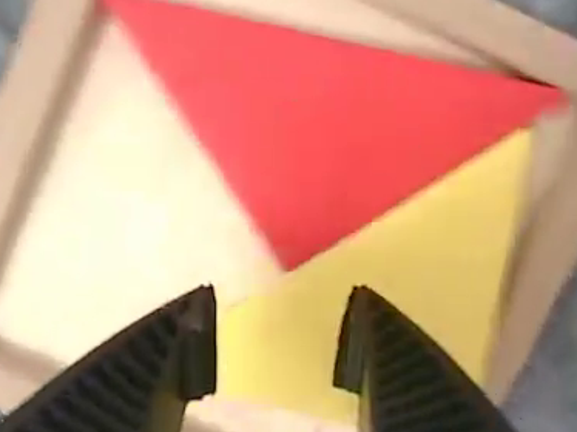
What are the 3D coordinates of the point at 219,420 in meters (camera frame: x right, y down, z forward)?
(-0.015, 0.045, 0.155)

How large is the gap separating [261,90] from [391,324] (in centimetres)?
5.6

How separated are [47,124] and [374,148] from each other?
0.223 ft

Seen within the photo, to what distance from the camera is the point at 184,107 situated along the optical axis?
0.144 m

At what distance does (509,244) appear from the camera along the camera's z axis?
6.08 inches

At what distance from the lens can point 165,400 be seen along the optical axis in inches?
4.06

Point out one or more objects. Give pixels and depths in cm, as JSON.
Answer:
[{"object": "wooden tray", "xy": [30, 111], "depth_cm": 13.8}, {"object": "red triangle", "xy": [326, 138], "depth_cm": 14.6}, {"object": "yellow triangle", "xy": [434, 253], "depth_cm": 15.2}]

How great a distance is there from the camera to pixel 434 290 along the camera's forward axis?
0.153 meters

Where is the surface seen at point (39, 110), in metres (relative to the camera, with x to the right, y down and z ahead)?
(-0.050, -0.021, 0.138)

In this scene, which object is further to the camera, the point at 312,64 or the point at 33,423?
the point at 312,64

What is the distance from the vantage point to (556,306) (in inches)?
6.40

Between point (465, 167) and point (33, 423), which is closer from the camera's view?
point (33, 423)

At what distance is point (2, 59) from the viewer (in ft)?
0.481

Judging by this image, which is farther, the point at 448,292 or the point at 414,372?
the point at 448,292

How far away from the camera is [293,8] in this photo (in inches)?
5.77

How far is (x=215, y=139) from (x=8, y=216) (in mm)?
46

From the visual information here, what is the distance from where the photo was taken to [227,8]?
5.74 inches

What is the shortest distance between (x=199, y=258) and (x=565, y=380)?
0.287ft
